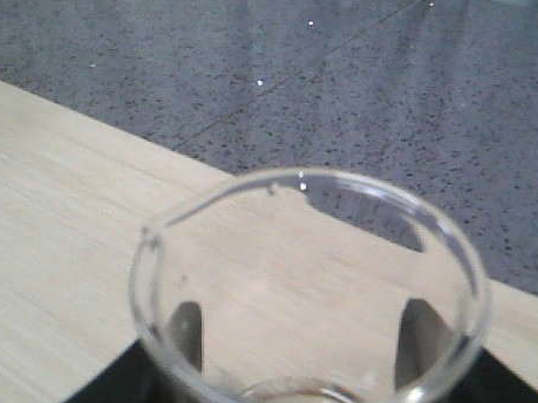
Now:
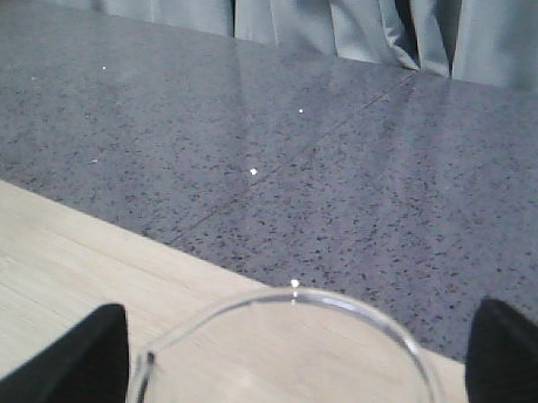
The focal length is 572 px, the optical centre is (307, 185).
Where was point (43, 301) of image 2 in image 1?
[40, 198]
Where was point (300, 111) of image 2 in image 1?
[310, 24]
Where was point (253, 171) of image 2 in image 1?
[260, 82]
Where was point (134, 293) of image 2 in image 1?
[135, 194]
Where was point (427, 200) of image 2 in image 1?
[442, 117]
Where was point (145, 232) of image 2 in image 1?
[147, 138]
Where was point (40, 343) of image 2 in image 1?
[37, 239]
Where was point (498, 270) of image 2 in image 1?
[516, 187]
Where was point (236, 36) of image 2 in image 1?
out of view
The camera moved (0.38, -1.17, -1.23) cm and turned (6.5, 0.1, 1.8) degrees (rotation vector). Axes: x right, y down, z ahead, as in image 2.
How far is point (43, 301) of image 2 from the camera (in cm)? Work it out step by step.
Same point in image 1: (40, 198)
Lens distortion: small
Without the rotation = (40, 198) rotated by (-6.5, -0.1, -1.8) degrees = (38, 272)
Shift in y = 272 - 301 = -29 px
Pixels from centre = 272 - 185 = 87 px
Depth = (focal length * move down - pixels from centre * move ahead) / shift = (572 * (-1.17) - 87 * (-1.23)) / (-29) = (-669.24 - (-107.01)) / (-29) = -562.23 / (-29) = 19.4 cm
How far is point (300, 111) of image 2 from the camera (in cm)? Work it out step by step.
Same point in image 1: (310, 24)
Lens distortion: small
Without the rotation = (310, 24) rotated by (-6.5, -0.1, -1.8) degrees = (305, 92)
Shift in y = 92 - 111 = -19 px
Pixels from centre = 92 - 185 = -93 px
Depth = (focal length * move down - pixels from centre * move ahead) / shift = (572 * (-1.17) - (-93) * (-1.23)) / (-19) = (-669.24 - 114.39) / (-19) = -783.63 / (-19) = 41.2 cm
